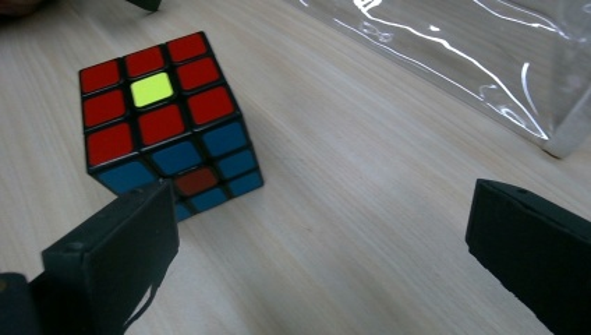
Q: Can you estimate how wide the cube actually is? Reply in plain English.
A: The cube measures 2.2 inches across.
